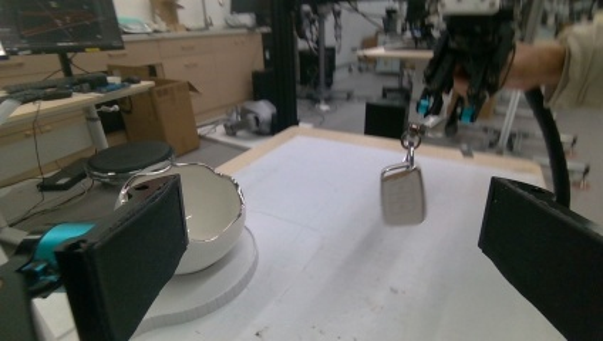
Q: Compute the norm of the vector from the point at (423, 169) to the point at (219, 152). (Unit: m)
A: 1.96 m
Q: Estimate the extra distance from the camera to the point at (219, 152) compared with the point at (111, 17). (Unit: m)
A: 0.75 m
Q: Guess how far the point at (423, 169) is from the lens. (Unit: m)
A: 0.58 m
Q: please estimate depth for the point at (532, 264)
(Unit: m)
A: 0.07 m
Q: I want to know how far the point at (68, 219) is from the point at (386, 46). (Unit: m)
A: 2.30 m
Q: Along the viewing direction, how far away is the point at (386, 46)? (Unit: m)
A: 2.28 m
